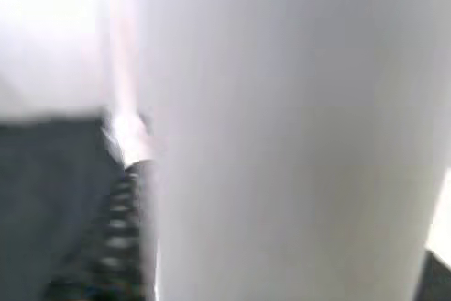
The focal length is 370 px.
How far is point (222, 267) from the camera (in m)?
0.062
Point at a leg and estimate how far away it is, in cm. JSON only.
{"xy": [289, 159], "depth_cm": 5.3}
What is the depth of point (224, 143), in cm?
5.5
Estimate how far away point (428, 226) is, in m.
0.064
